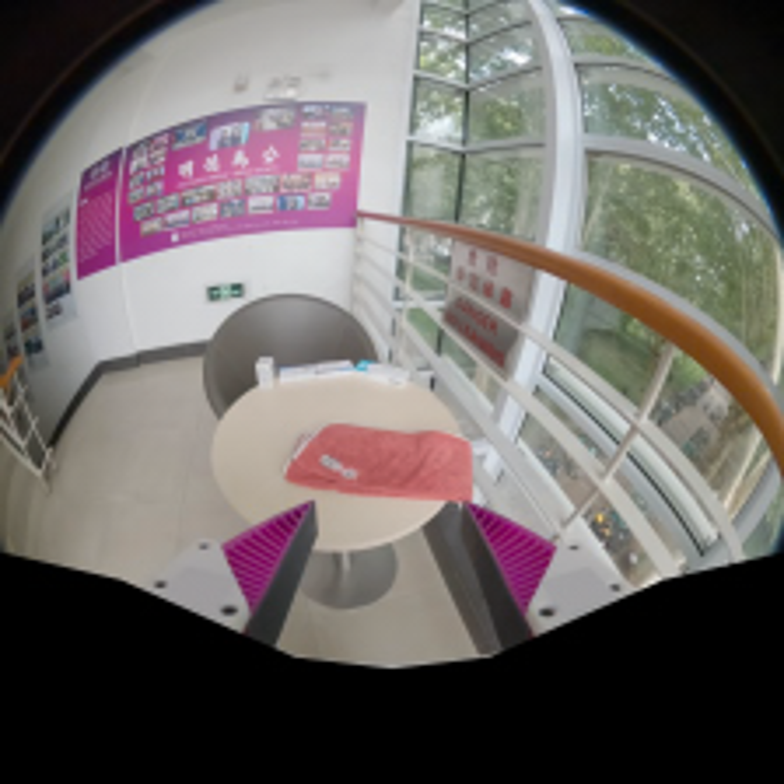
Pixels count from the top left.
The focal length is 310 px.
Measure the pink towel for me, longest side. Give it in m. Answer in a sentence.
The real-world length of the pink towel comes to approximately 0.362 meters.
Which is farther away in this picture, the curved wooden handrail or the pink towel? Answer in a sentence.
For the curved wooden handrail versus the pink towel, the deeper object is the pink towel.
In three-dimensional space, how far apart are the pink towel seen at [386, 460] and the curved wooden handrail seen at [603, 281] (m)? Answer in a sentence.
In the real scene, the pink towel and the curved wooden handrail are separated by 0.541 meters, point to point.
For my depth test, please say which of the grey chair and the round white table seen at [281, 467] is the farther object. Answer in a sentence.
Comparing the round white table and the grey chair, the more distant object is the grey chair.
